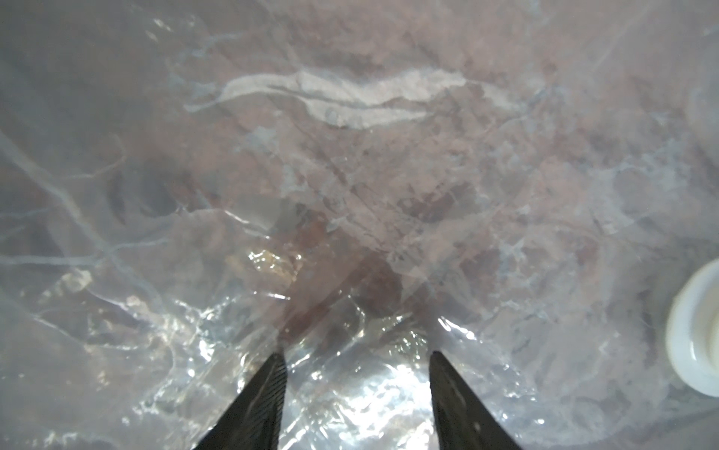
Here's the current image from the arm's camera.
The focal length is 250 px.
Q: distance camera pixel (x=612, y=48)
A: 9 cm
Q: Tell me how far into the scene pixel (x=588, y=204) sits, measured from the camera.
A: 10 cm
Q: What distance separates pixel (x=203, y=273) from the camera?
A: 9 cm
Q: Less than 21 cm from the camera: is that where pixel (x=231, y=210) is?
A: yes
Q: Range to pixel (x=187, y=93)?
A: 9 cm
